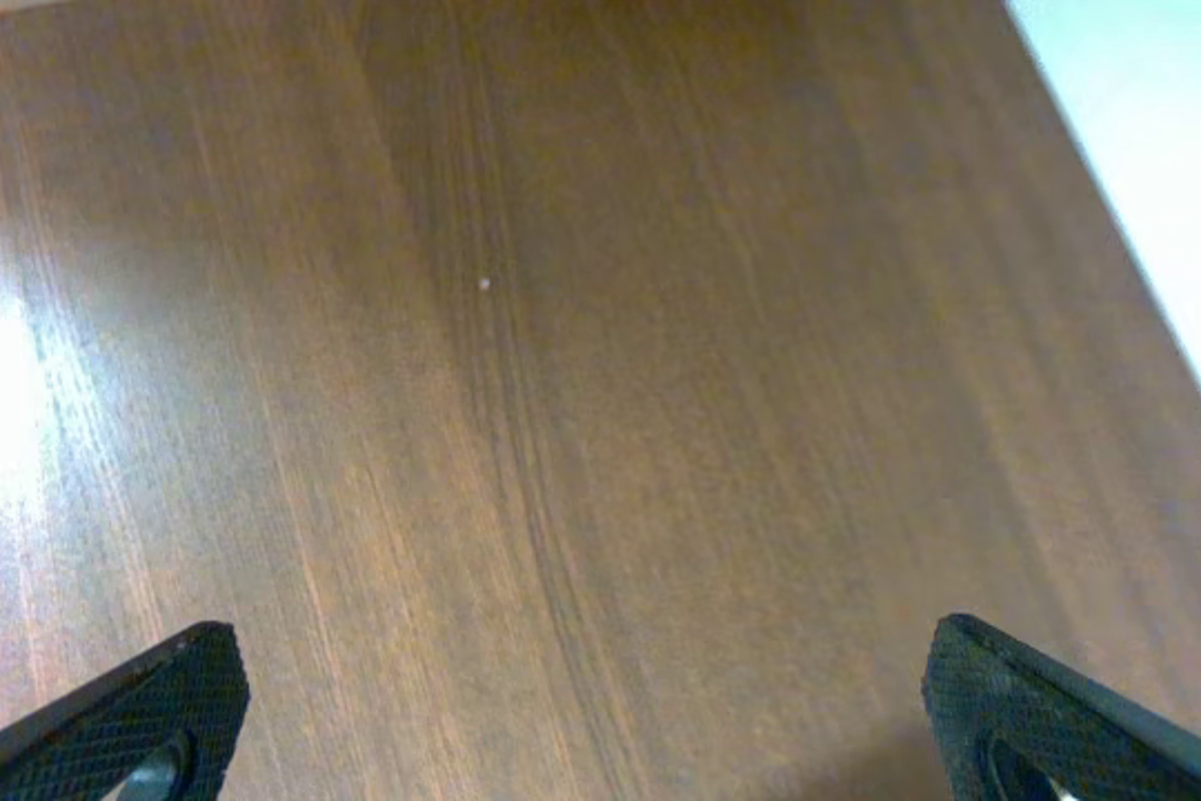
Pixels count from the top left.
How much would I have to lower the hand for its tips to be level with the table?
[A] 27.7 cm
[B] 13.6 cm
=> [A] 27.7 cm
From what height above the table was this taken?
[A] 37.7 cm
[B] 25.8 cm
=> [A] 37.7 cm
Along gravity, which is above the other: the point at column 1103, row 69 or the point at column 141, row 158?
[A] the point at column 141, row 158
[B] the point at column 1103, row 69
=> [B] the point at column 1103, row 69
